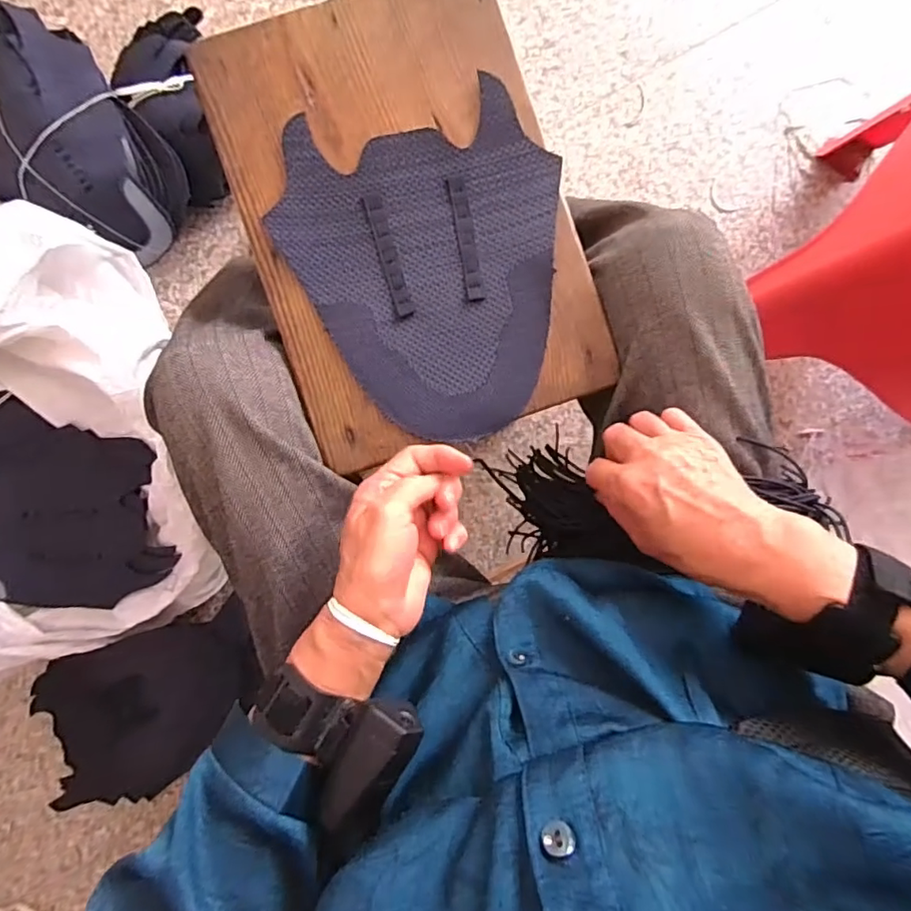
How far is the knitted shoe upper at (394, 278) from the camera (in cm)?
40.3
